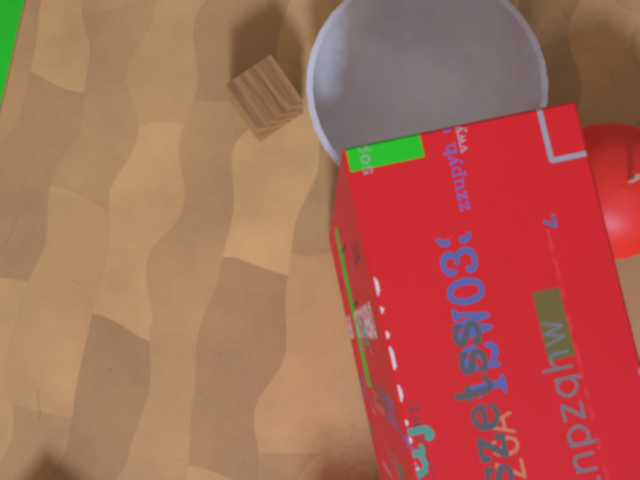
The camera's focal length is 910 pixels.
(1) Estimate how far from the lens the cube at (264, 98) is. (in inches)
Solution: 17.1 inches
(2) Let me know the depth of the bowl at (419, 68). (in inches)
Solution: 18.1 inches
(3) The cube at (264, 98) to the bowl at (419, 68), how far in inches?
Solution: 3.3 inches
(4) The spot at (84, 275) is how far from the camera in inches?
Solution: 17.8 inches
